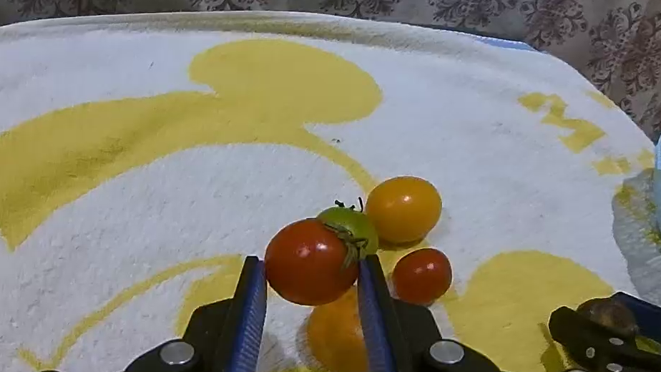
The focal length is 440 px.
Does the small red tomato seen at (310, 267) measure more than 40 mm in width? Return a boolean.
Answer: False
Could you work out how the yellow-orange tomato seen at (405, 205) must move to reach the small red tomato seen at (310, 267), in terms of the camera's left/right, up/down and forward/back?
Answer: Left: 49 mm, down: 4 mm, back: 107 mm.
